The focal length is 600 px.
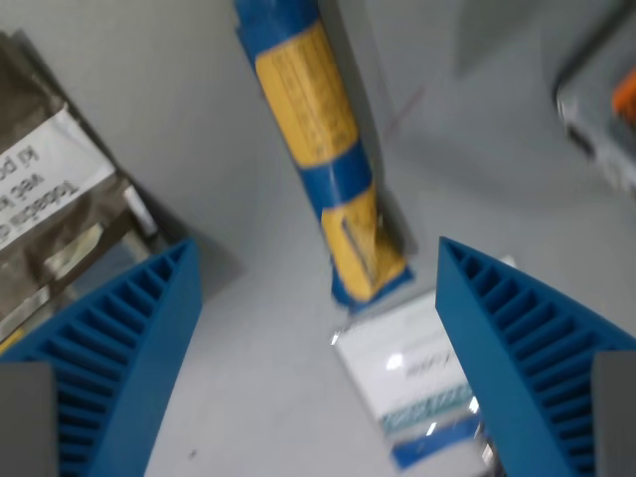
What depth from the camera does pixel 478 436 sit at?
0.353m

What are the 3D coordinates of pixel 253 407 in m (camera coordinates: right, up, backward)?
(-0.038, -0.093, -0.344)

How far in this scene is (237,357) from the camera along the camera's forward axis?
1.086ft

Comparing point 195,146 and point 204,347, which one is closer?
point 195,146

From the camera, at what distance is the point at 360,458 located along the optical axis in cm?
35.9

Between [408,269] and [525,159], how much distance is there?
7.7cm

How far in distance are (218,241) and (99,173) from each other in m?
0.065

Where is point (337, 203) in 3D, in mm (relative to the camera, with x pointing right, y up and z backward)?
(7, 18, -265)

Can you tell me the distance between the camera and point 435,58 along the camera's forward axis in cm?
27.4

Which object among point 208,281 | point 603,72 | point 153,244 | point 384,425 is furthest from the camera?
point 384,425

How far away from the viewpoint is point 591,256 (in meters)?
0.313

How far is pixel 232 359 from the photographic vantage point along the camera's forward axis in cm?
33.2

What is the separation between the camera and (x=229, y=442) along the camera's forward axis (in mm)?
352

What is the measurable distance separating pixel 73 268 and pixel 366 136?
155 mm

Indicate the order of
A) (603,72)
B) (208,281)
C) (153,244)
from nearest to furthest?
(603,72) < (153,244) < (208,281)

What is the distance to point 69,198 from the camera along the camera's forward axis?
29.5 centimetres

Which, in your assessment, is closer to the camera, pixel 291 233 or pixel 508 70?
pixel 508 70

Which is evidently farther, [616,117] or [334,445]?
[334,445]

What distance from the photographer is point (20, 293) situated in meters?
0.304

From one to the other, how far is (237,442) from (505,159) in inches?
8.57

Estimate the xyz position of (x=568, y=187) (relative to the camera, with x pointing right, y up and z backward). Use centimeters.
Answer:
(12.2, 2.8, -29.9)

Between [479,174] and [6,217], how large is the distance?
0.232 meters

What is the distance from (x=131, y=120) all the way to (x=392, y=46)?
12.5cm
